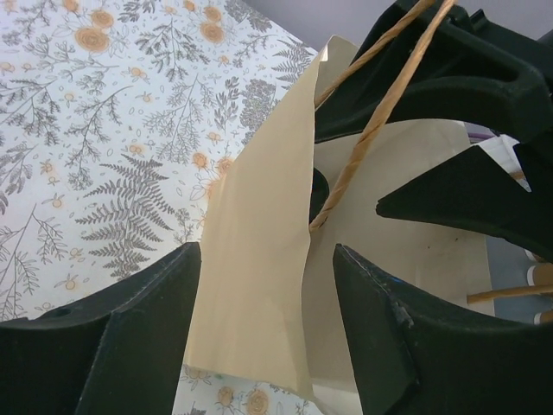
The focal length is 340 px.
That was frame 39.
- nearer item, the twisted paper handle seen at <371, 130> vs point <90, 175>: the twisted paper handle seen at <371, 130>
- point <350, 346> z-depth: 12.0 centimetres
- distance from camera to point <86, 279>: 34.5 centimetres
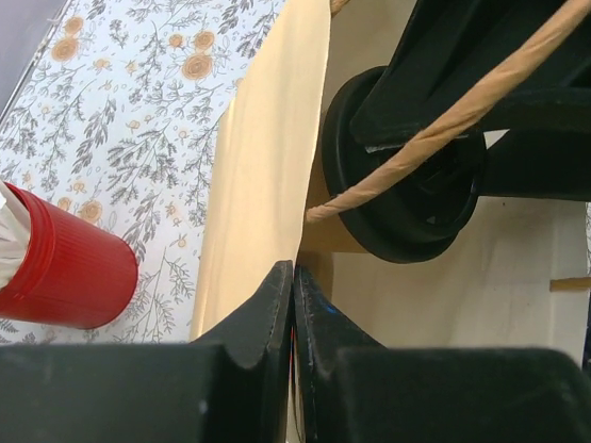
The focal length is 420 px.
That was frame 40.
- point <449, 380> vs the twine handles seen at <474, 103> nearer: point <449, 380>
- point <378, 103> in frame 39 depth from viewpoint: 15.5 centimetres
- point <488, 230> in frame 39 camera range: 18.7 centimetres
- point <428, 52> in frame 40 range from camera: 13.3 centimetres
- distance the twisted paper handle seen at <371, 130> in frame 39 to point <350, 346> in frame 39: 9.3 centimetres
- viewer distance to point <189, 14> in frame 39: 53.0 centimetres
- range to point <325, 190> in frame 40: 17.3 centimetres
